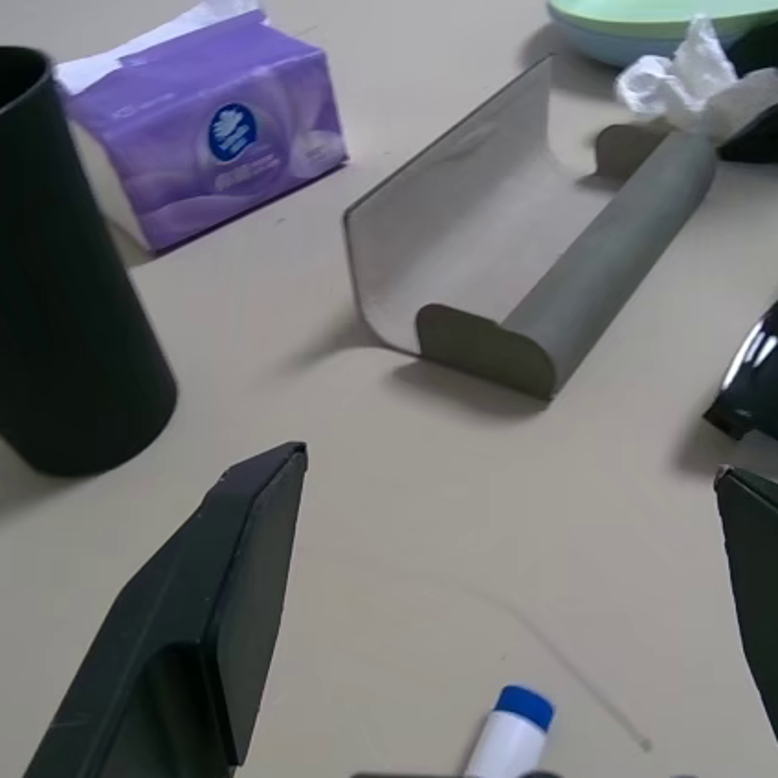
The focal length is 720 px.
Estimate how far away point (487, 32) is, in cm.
51.4
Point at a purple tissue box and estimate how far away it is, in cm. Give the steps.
Position in the image: (213, 133)
Edges: (172, 40), (247, 209)
Span in the image = √((247 − 172)² + (209 − 40)²) = 185 px
Physical span ≈ 8.7 cm
Depth = focal length × physical span ÷ span in the image = 720 × 8.7 ÷ 185 = 33.9 cm
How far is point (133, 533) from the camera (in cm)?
23.4
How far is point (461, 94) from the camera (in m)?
0.45
